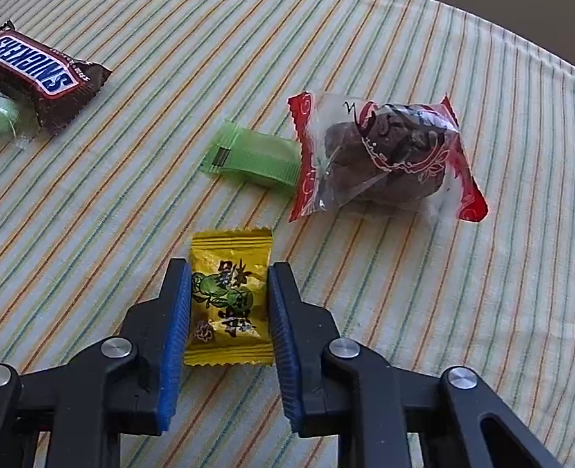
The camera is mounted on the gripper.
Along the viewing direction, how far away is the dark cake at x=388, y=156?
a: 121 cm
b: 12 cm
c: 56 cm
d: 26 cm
b
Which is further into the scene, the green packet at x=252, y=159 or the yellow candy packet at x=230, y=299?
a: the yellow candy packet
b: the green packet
b
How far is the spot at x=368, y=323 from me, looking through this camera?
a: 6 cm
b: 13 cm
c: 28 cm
b
